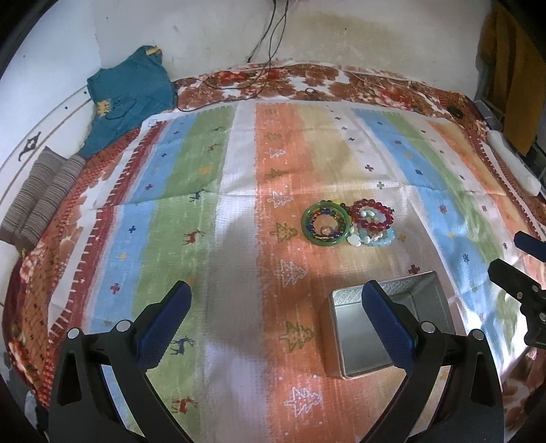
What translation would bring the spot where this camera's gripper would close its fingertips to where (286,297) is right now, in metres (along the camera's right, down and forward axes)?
(0.012, 0.054, 0.116)

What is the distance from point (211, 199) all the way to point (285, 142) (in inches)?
8.65

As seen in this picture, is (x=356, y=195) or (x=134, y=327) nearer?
(x=134, y=327)

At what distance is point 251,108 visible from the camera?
0.557 meters

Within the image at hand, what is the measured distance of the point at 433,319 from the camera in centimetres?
18.2

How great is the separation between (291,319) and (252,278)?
0.071 metres

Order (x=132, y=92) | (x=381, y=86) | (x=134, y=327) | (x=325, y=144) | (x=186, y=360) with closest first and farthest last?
1. (x=134, y=327)
2. (x=186, y=360)
3. (x=325, y=144)
4. (x=132, y=92)
5. (x=381, y=86)

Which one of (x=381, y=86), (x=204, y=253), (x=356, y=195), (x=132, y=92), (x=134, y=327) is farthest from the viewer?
(x=381, y=86)

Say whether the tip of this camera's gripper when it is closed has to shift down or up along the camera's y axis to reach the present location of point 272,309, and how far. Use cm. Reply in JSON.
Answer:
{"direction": "down", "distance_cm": 6.6}

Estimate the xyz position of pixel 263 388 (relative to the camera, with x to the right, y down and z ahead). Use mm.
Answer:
(-14, 178, 176)

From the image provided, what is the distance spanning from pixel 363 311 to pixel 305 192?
0.707 ft

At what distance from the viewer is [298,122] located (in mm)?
504

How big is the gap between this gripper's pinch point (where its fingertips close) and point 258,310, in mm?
125

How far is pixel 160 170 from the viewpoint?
40.6cm

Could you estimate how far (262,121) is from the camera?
50.4cm

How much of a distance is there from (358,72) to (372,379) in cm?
103.9

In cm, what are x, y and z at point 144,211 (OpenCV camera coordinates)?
(-24.6, -2.4, 33.3)

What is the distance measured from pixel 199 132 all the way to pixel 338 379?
1.934 feet

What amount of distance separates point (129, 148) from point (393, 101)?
0.973 metres

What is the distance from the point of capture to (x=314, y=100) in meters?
0.620

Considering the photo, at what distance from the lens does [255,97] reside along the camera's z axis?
62.4 centimetres

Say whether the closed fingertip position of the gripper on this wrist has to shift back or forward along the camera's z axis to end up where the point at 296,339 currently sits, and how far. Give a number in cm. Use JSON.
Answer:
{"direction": "forward", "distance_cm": 8.5}

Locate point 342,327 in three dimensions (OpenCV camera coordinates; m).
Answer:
(0.079, 0.123, 0.222)

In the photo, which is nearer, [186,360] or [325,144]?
[186,360]

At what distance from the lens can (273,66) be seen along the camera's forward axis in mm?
728

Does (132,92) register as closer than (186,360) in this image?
No

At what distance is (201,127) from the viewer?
1.655ft
